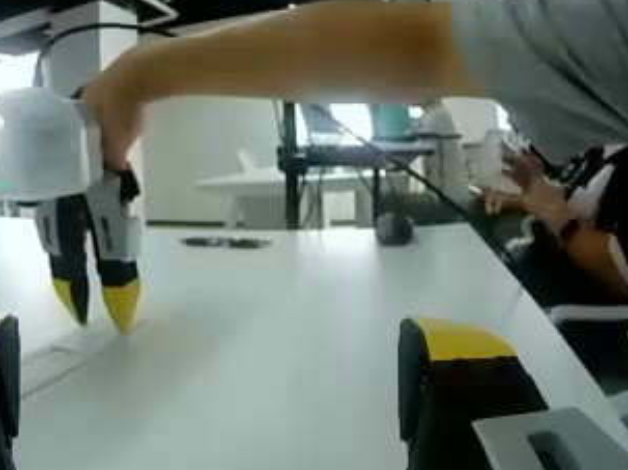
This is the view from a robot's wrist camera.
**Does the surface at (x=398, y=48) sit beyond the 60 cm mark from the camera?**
no

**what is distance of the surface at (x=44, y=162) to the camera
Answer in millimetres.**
Close to 232 mm.

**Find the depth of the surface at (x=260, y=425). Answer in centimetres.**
I'd say 23 cm.

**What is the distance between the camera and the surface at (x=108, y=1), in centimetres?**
Its depth is about 381 cm.

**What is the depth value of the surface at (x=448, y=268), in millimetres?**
The surface at (x=448, y=268) sits about 544 mm away.

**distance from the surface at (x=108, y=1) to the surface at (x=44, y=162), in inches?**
Straight line: 187 in.

